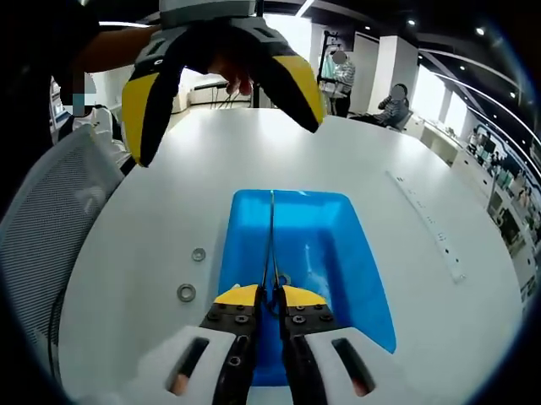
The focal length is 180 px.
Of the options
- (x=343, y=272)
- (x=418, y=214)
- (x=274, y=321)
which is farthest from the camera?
(x=418, y=214)

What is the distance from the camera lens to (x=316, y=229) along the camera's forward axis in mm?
208

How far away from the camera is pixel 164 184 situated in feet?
0.86

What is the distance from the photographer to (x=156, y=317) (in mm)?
118

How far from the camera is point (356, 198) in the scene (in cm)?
26.8

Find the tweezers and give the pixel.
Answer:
(271, 233)

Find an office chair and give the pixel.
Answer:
(51, 219)

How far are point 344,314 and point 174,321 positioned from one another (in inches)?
6.21

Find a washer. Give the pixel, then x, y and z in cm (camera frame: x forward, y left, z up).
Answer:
[284,277], at (16.4, -1.2, -6.9)

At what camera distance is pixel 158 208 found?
221 mm

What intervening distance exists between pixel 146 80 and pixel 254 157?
0.29 m

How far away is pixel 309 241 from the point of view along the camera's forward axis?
19.9 centimetres

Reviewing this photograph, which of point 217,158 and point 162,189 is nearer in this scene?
point 162,189

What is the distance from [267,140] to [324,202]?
272mm

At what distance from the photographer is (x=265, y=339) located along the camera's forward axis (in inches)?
4.70

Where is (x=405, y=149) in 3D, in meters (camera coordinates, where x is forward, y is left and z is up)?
(0.511, -0.499, 0.212)

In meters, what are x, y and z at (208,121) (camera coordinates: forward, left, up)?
(0.510, 0.208, 0.274)

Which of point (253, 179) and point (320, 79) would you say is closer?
point (253, 179)

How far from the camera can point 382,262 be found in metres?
0.18

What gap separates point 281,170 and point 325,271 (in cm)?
19.4

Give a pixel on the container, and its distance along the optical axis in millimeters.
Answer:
(338,253), 180 millimeters
